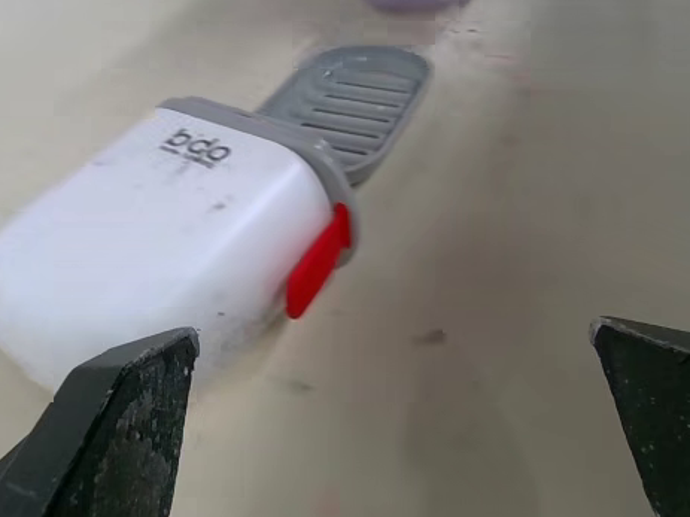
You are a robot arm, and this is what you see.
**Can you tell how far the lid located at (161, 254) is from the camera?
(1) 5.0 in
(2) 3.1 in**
1

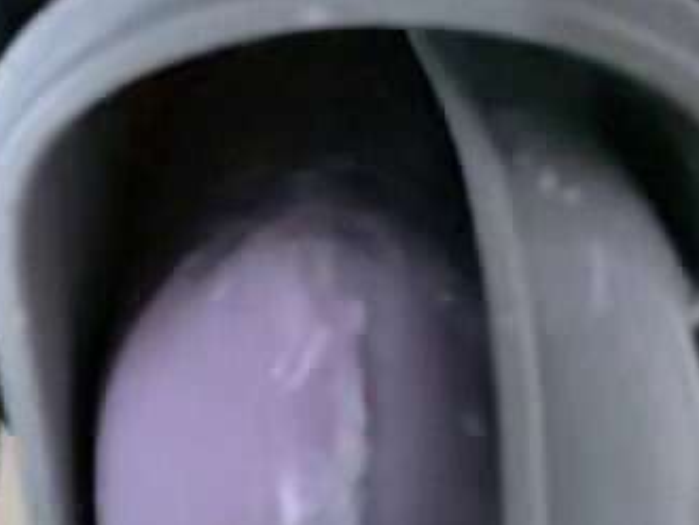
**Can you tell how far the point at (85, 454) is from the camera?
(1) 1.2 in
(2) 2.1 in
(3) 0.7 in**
2

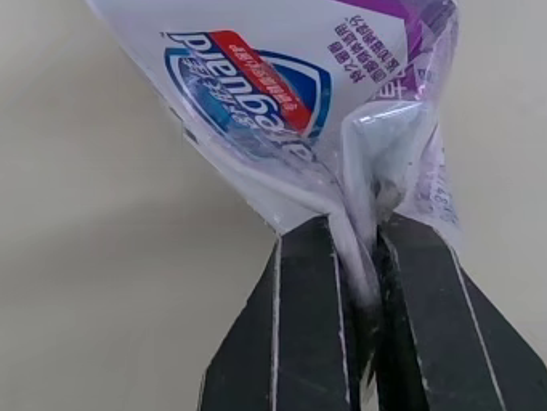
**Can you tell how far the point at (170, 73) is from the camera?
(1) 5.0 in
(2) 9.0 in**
1

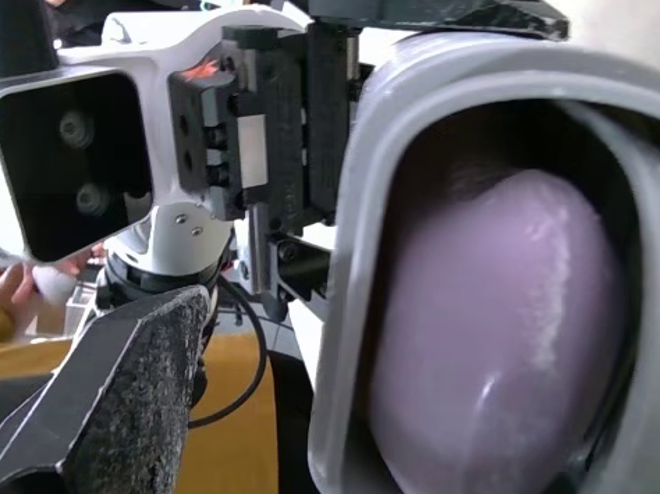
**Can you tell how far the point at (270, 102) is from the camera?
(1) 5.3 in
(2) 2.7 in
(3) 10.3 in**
1

